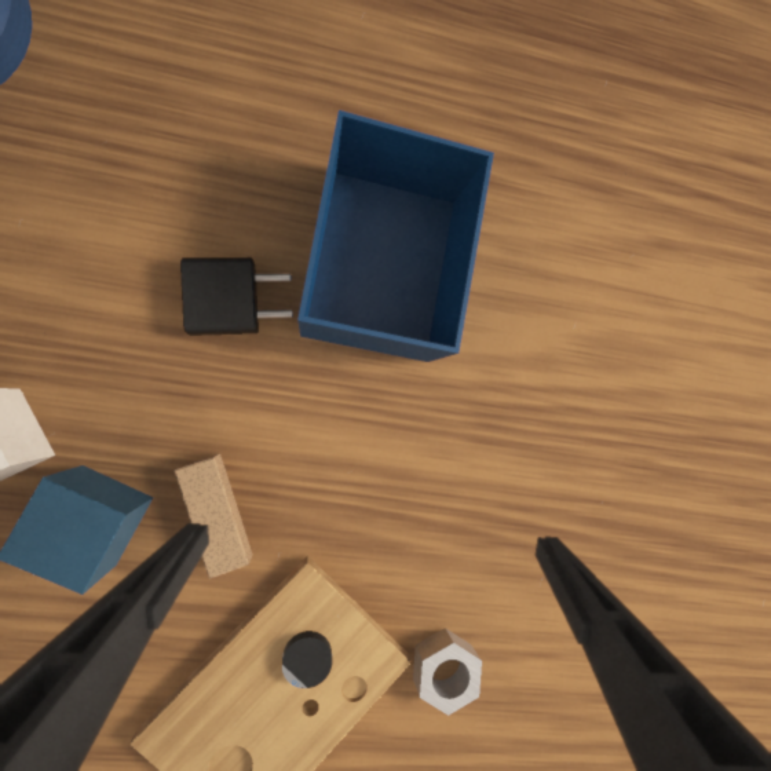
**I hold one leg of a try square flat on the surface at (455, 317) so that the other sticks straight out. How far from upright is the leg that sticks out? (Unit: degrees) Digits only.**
89

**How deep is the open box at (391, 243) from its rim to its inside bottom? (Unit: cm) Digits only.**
5

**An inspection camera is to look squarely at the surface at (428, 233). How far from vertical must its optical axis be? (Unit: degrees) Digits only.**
0

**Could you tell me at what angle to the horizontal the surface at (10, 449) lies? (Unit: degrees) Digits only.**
89

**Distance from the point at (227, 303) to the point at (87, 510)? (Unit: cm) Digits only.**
11

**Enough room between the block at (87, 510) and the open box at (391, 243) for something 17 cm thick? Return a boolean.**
False

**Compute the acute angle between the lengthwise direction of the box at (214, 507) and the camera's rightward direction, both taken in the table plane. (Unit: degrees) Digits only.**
73

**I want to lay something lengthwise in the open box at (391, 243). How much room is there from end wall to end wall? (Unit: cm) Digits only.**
9

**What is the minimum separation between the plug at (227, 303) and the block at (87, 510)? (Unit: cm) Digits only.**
8

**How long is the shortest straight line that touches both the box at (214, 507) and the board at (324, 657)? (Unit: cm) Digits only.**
2

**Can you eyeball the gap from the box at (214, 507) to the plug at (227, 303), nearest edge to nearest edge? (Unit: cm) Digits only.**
6

